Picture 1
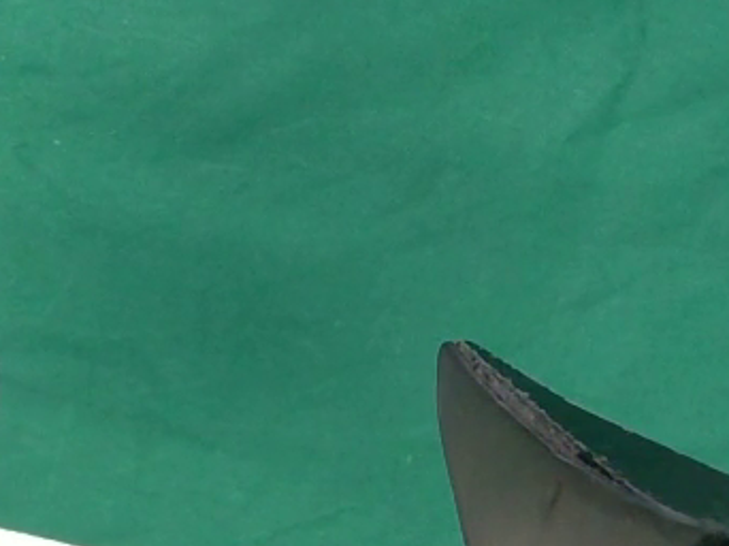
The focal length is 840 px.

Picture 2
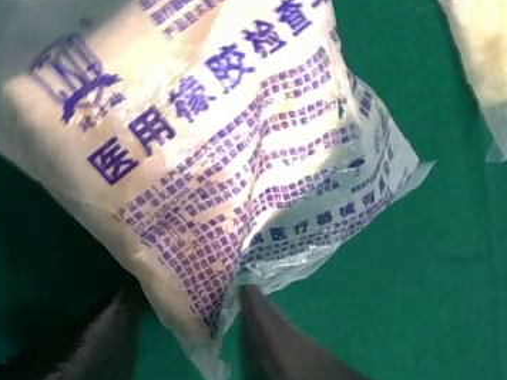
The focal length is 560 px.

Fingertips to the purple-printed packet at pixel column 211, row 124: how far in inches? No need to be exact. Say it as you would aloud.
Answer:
Two inches
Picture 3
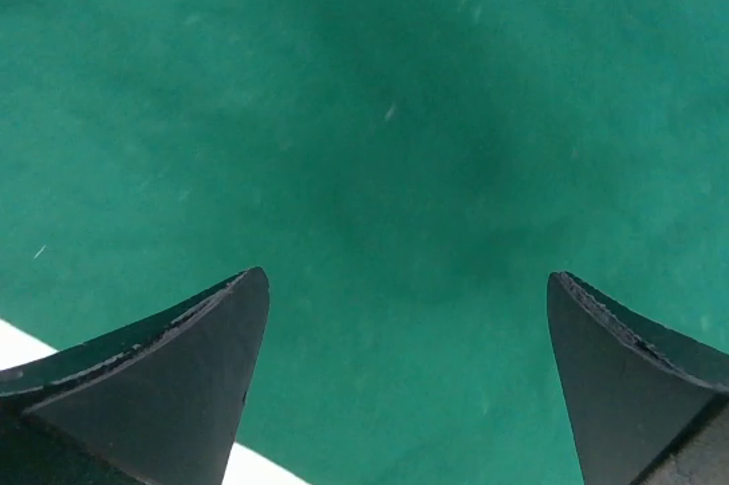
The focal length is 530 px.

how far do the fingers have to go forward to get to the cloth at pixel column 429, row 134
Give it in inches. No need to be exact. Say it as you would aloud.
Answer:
Two inches
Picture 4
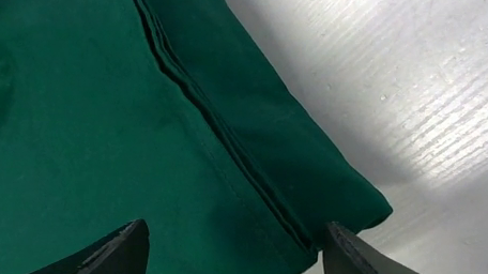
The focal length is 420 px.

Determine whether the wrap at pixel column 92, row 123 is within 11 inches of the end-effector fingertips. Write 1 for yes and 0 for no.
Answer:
1
